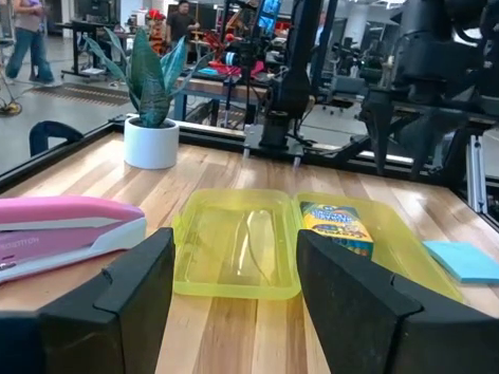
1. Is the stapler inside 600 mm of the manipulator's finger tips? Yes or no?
Yes.
